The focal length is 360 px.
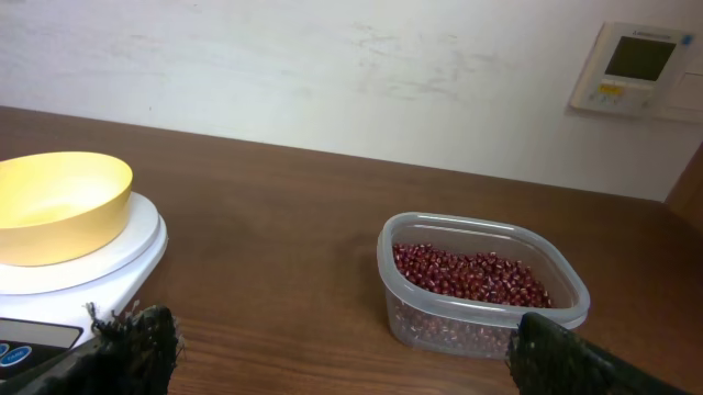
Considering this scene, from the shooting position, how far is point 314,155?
23.92 inches

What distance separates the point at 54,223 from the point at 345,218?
11.30 inches

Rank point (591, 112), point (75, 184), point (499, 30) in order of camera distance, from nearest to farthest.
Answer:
point (75, 184)
point (499, 30)
point (591, 112)

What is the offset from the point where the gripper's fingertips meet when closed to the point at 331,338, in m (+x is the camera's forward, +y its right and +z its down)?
(0.197, -0.014, 0.081)

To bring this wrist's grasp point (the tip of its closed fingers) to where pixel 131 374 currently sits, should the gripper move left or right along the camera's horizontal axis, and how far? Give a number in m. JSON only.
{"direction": "left", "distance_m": 0.048}

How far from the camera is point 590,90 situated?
1.804ft

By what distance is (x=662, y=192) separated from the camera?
636mm

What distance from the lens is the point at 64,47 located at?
22.11 inches

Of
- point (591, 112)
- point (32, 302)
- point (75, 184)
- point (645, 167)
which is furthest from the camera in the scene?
point (645, 167)

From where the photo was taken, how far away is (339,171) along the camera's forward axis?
1.855 ft

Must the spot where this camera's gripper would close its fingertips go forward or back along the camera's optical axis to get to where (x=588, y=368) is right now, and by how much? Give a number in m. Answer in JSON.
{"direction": "back", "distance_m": 0.027}

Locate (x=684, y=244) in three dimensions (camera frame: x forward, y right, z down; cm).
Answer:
(51.6, 49.1, 6.9)

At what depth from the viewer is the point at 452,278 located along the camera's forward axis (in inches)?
12.10

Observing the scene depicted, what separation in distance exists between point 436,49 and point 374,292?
15.19 inches

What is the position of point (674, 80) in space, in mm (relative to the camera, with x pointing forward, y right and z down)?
(537, 496, -177)

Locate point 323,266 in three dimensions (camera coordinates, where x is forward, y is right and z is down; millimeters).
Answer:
(367, -26, 71)

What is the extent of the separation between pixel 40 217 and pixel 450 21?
1.785 ft

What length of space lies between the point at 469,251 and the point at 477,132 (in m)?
0.32

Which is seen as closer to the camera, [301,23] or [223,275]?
[223,275]

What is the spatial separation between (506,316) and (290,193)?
318mm

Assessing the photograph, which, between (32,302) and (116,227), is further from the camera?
(116,227)

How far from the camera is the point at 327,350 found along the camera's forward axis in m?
0.28

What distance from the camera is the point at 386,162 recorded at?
0.62m

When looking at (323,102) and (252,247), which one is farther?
(323,102)

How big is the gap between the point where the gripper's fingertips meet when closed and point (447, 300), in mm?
170

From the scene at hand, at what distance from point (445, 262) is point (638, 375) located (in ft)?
0.88

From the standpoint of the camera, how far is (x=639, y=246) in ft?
1.61
